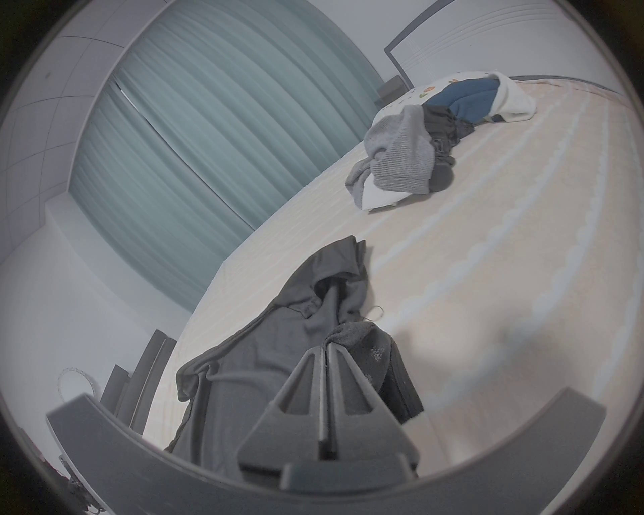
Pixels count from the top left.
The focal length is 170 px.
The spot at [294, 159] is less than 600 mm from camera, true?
no
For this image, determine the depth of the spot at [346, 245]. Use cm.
20.9 cm
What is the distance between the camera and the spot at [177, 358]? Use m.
0.517 m
